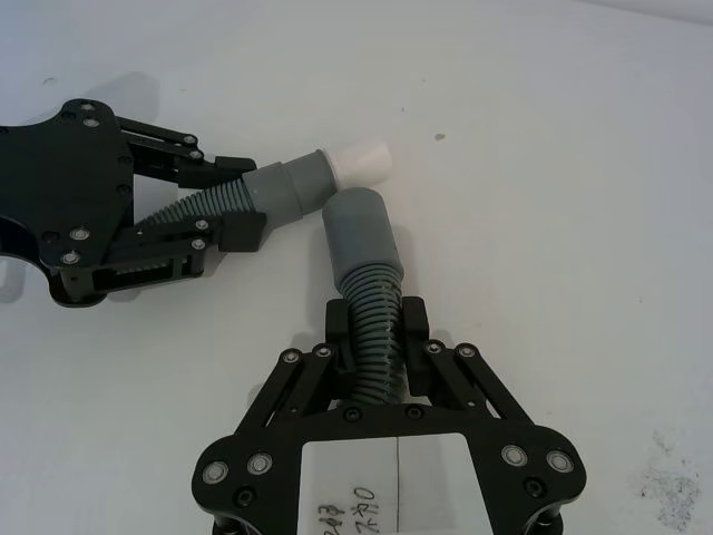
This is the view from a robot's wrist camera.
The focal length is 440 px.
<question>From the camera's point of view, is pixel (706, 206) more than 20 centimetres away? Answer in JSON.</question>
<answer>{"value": false}</answer>
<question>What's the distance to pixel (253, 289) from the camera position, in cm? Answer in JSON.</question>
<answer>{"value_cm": 16.5}</answer>
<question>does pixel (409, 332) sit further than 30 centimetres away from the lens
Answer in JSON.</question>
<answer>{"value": false}</answer>
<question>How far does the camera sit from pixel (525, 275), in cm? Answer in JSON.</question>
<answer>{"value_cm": 15.1}</answer>
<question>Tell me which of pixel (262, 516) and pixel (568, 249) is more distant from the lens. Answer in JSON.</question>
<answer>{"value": "pixel (568, 249)"}</answer>
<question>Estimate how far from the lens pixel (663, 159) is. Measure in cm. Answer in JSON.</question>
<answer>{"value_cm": 16.1}</answer>
